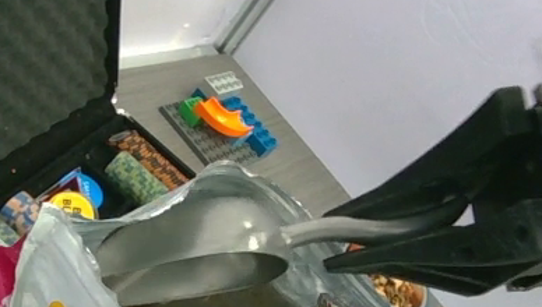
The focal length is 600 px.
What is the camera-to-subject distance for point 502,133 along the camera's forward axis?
0.27 metres

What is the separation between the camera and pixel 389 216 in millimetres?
326

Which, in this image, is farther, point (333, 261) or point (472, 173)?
point (333, 261)

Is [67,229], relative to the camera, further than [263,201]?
No

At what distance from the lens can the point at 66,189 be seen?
1.986 feet

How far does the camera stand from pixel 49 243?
23.1 centimetres

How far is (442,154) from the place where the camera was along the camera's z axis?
0.30 meters

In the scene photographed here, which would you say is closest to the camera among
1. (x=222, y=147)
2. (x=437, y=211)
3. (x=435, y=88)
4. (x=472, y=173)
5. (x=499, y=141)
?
(x=499, y=141)

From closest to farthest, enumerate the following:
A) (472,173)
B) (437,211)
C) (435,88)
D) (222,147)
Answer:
1. (472,173)
2. (437,211)
3. (222,147)
4. (435,88)

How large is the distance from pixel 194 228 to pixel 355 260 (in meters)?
0.09

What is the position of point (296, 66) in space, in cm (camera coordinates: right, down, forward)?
(3.6, -13.8, 102.7)

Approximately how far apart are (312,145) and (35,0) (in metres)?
0.58

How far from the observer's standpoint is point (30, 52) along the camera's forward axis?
1.814 feet

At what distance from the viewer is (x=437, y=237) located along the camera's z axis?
293 millimetres

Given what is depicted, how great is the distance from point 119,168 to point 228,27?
47.4 cm

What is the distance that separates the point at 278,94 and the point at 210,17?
0.17 metres

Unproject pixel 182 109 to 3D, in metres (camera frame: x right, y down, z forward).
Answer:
(-0.123, -0.060, 0.831)

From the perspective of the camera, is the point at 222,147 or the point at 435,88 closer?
the point at 222,147

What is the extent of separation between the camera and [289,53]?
102.8 centimetres

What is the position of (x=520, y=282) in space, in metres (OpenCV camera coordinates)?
(0.119, 0.064, 0.315)

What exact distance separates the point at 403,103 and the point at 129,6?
1.387 ft

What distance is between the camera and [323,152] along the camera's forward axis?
1.03 m

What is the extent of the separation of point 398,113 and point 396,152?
0.192 ft
